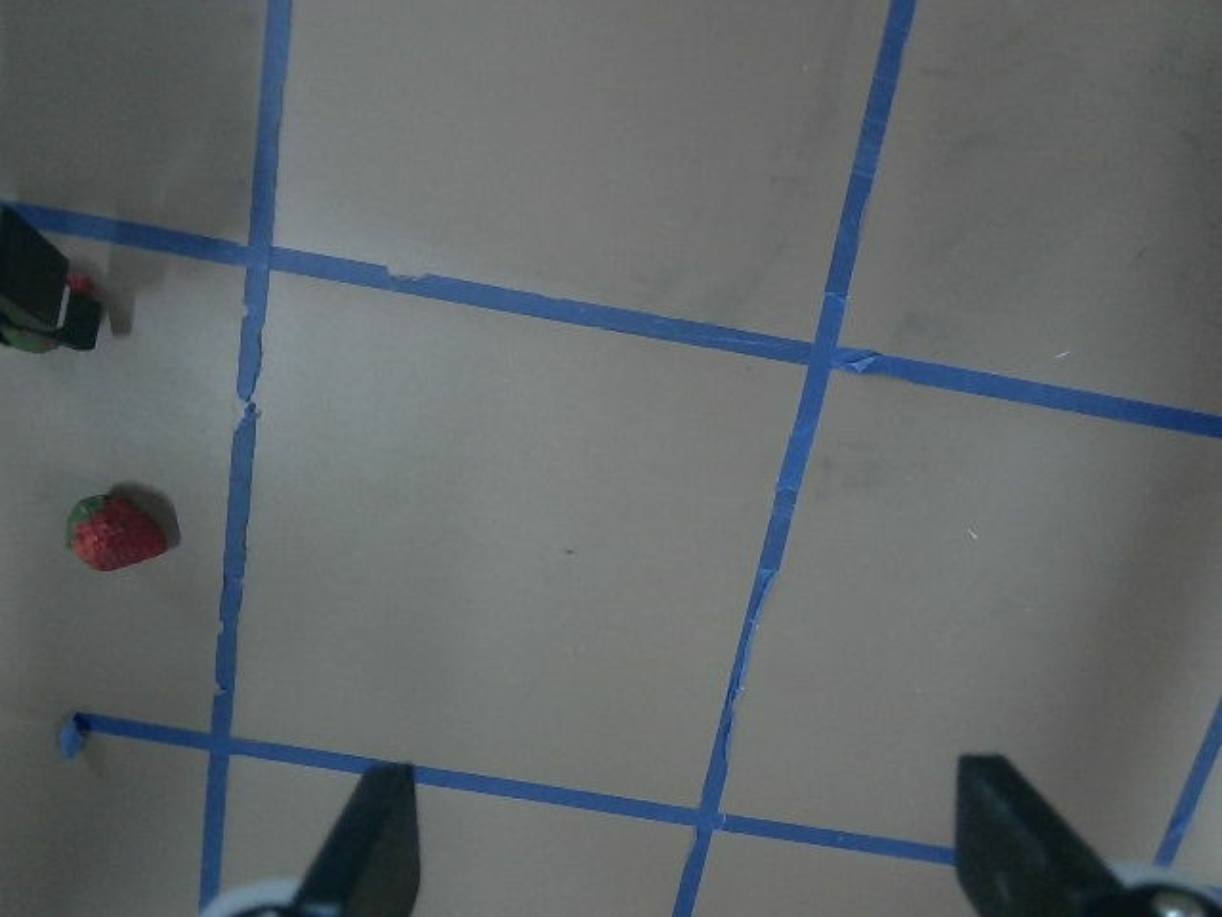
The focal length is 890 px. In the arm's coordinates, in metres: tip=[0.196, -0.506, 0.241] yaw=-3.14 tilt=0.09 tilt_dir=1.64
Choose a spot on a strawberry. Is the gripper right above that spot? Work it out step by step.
Strawberry: pixel (111, 533)
Spot straight below the gripper: (642, 485)
Offset right in the image: about -0.227 m
Offset up in the image: about -0.010 m
Image right, in the arm's axes = (cos(yaw), sin(yaw)) = (cos(-3.14), sin(-3.14)) = (-1.000, -0.002)
Image up, in the arm's axes = (-sin(yaw), cos(yaw)) = (0.002, -1.000)
Move = offset right * image right + offset up * image up = -0.227 * (-1.000, -0.002) + (-0.010) * (0.002, -1.000) = (0.227, 0.010) m
Goal = tip + move = (0.196, -0.506) + (0.227, 0.010) = (0.423, -0.496) m
Distance to move = sqrt(0.227^2 + 0.010^2) = 0.227 m
Lined up (within 0.02 m)? 0.227 >= 0.02, so no
